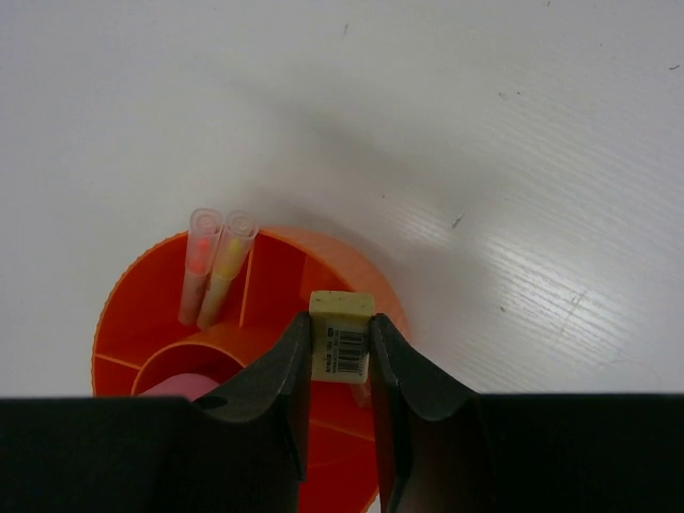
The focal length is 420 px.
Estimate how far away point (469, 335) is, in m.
0.248
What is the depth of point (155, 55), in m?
0.285
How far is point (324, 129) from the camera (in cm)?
26.0
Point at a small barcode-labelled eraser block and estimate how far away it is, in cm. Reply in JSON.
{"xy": [340, 314], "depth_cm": 13.8}
